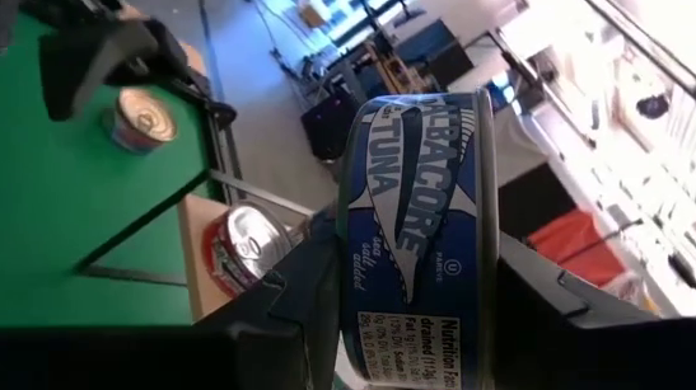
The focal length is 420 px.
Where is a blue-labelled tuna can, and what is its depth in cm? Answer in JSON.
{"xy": [412, 236], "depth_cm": 8.4}
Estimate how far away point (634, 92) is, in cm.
404.5
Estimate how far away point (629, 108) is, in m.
4.100
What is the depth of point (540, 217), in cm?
453.4
